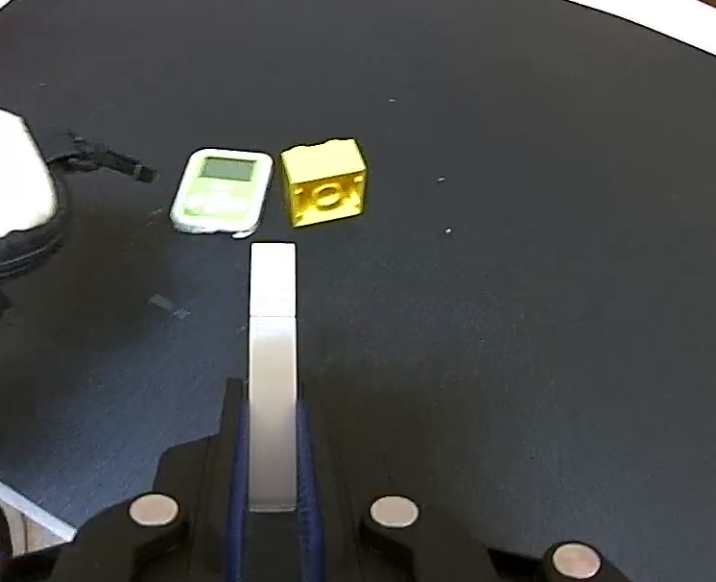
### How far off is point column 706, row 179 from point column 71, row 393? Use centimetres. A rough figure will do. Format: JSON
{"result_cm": 36}

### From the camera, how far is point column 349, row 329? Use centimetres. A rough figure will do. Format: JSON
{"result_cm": 24}

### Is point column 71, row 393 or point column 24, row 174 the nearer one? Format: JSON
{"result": "point column 24, row 174"}

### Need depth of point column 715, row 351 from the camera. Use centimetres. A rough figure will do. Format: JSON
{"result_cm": 25}

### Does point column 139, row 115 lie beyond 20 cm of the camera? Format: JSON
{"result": true}

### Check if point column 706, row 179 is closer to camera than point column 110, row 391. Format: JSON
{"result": false}

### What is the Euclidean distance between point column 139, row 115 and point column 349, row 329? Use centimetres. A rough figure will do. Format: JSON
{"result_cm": 18}

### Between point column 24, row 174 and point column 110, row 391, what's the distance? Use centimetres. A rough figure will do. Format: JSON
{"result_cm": 11}

